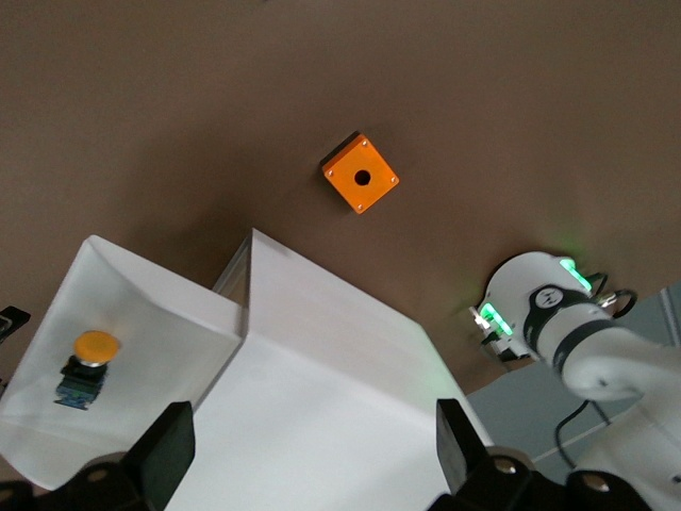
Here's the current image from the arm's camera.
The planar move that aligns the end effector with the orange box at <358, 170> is 0.035 metres right and 0.129 metres up.
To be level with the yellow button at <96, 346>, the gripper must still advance 0.239 metres.
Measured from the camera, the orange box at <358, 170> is 0.551 metres away.
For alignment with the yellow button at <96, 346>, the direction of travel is left.
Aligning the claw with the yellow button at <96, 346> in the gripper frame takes 0.232 metres left and 0.057 metres down.
